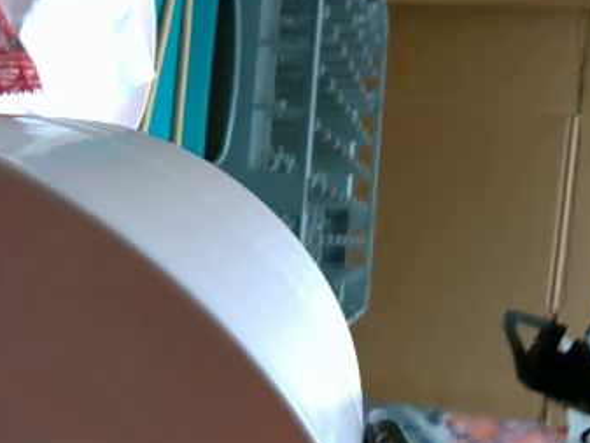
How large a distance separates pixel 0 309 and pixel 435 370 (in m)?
1.060

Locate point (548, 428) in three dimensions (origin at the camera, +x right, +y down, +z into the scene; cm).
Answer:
(53.4, 43.5, 112.9)

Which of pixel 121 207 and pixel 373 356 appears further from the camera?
pixel 373 356

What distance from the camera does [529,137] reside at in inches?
40.36

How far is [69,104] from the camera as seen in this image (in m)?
0.291

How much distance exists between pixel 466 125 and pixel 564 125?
18.2 cm

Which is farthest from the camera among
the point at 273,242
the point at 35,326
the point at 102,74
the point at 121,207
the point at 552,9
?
the point at 552,9

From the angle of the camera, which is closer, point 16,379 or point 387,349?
point 16,379

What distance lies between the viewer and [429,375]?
108.8 cm

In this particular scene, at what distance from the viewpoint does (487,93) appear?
3.392 feet

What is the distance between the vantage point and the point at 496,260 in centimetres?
105.6

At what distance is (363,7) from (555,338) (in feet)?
1.845

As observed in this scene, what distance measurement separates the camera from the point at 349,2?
79.7cm

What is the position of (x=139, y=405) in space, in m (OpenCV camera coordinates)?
(-0.033, 0.039, 0.125)

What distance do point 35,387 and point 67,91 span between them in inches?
7.81

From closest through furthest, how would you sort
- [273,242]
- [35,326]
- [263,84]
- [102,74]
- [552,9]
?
1. [273,242]
2. [35,326]
3. [102,74]
4. [263,84]
5. [552,9]

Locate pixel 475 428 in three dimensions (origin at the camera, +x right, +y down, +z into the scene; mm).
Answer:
(379, 434, 1146)

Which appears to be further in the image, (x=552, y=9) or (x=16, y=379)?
(x=552, y=9)

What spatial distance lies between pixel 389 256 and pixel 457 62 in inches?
15.30

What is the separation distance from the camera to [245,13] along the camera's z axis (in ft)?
1.546

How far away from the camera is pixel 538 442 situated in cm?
113.7

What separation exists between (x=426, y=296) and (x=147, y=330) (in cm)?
101.5

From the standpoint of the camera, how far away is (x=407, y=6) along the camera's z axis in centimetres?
104.6
